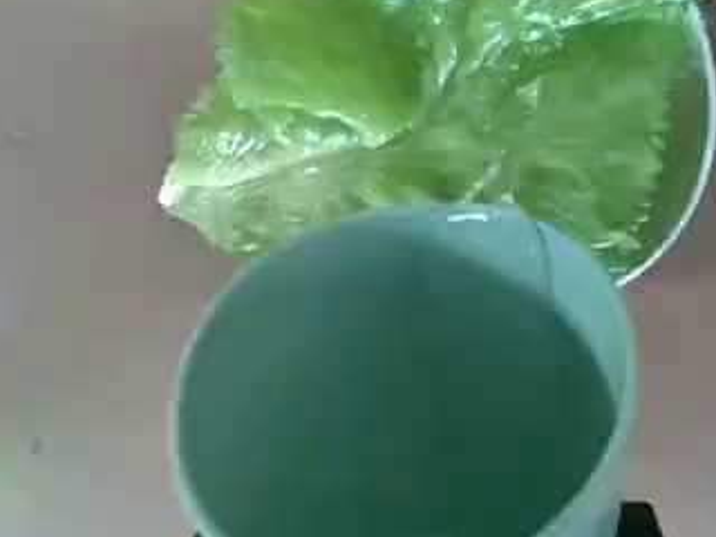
Input: What's the length of the vector from the small grey bowl seen at (694, 135) to the spot at pixel (173, 457)?
Output: 13.2 cm.
Input: What's the range from the camera to the green cup seen at (403, 459)?
Output: 17.7 cm.
Input: Say which is nearer to the lens: the spot at pixel (14, 484) or the spot at pixel (424, 350).
Output: The spot at pixel (424, 350).
Input: Camera distance of the lettuce seen at (439, 21)?
Output: 20.7 cm.
Input: Estimate the camera's range to the small grey bowl seen at (694, 135).
Output: 18.8 cm.
